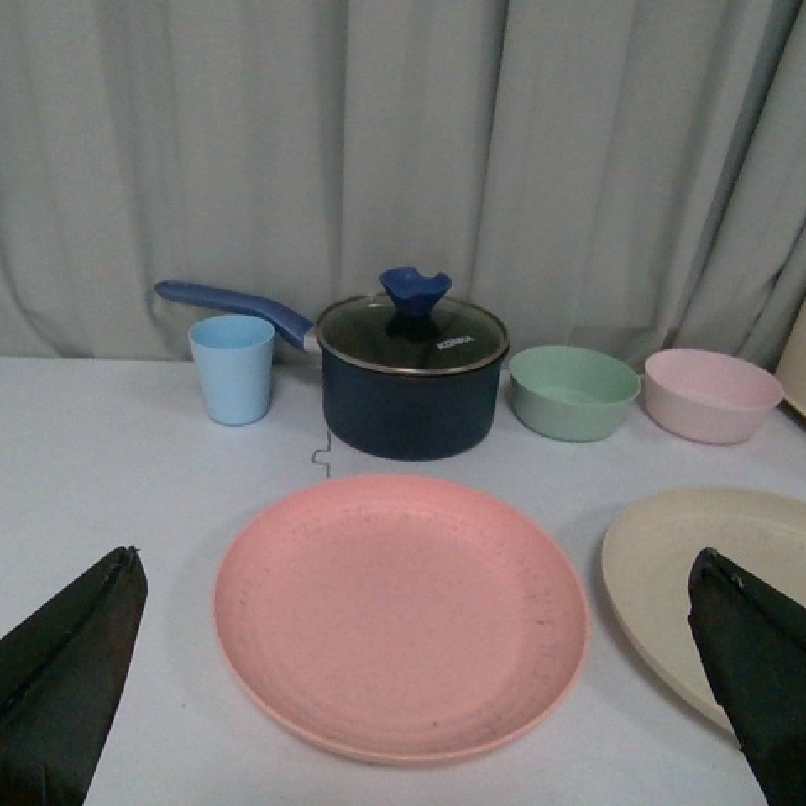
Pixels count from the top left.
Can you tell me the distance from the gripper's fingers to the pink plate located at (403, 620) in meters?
About 0.341 meters straight-line.
